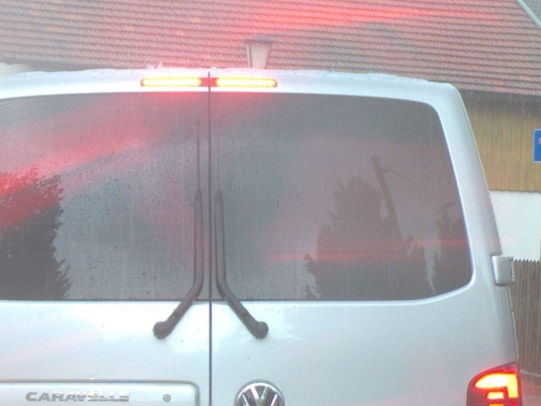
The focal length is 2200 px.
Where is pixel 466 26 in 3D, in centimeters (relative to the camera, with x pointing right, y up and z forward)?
(470, 420, 5273)

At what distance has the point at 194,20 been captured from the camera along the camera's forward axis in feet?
160

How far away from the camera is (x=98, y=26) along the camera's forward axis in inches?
1869

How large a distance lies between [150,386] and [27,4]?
137 feet

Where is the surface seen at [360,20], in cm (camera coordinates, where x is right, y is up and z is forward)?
(208, 419, 5122)

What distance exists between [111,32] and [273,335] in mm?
41694

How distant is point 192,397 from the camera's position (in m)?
5.94

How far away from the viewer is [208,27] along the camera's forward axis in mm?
48771

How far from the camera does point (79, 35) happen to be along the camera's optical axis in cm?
4681

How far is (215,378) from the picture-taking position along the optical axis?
235 inches

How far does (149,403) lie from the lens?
5.99 metres

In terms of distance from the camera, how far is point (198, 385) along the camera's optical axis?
5973mm

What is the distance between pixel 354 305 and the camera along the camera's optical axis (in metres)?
5.99

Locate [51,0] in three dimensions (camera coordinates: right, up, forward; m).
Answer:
(-4.76, 4.35, 47.84)
